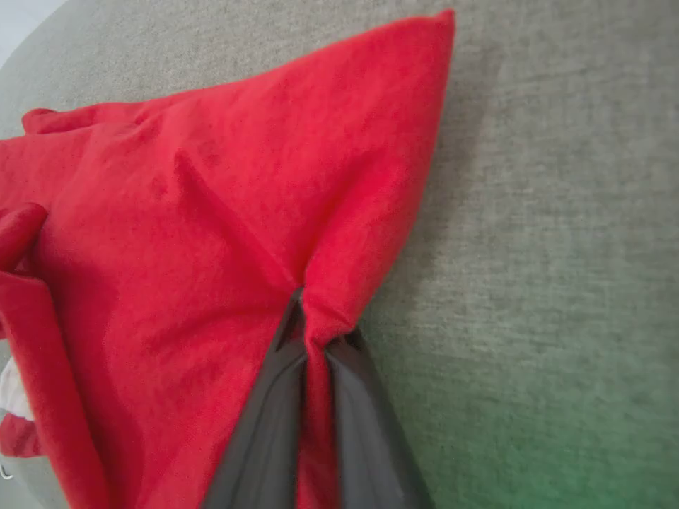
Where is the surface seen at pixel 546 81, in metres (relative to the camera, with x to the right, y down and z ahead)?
(0.051, -0.043, 0.088)

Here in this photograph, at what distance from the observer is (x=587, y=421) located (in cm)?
7.7

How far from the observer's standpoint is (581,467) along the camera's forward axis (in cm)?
7.6

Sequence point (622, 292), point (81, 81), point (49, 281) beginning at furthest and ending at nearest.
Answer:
point (81, 81) → point (49, 281) → point (622, 292)

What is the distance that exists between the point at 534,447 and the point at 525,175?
2.49 inches

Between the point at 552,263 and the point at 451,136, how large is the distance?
4.1cm

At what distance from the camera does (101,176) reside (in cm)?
13.1

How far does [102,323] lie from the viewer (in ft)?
0.426

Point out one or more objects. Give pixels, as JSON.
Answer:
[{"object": "red cloth", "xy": [187, 232]}]

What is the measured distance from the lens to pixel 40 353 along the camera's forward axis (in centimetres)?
12.9

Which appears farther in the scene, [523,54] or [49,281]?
[49,281]

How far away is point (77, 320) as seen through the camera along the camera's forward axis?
0.137 metres

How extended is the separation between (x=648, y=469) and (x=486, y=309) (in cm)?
4.4

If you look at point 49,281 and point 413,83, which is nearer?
point 413,83

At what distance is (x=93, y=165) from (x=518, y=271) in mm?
156

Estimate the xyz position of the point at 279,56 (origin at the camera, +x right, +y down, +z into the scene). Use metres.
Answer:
(-0.023, -0.075, 0.131)

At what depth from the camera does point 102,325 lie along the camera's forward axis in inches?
5.11

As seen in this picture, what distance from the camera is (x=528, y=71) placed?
90 mm
